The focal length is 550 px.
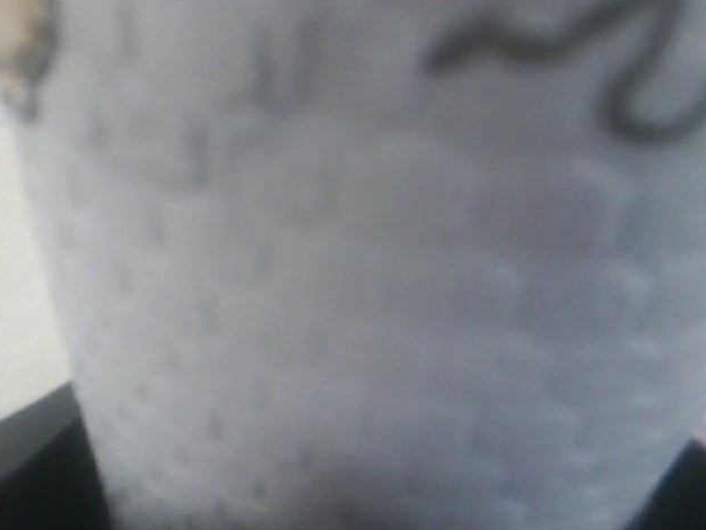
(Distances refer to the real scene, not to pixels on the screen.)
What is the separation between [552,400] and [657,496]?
1.4cm

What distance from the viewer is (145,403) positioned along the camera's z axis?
0.065m

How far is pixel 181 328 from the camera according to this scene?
59 mm

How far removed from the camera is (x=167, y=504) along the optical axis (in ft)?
0.224

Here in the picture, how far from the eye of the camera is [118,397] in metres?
0.067

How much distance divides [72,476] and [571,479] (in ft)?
0.181

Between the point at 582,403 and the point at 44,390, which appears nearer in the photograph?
the point at 582,403

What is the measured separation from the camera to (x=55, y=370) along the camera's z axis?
270mm

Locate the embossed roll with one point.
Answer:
[365,286]

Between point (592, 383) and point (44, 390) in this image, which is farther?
point (44, 390)

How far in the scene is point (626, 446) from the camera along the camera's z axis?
65 mm

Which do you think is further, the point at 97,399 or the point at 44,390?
the point at 44,390

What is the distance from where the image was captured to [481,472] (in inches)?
2.43

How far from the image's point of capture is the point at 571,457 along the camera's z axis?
2.49 inches

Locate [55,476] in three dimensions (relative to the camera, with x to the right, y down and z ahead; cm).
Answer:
(-3.2, 2.3, 6.2)

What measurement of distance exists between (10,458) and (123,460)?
1.2cm

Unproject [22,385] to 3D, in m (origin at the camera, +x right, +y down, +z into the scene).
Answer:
(-0.151, 0.055, 0.259)
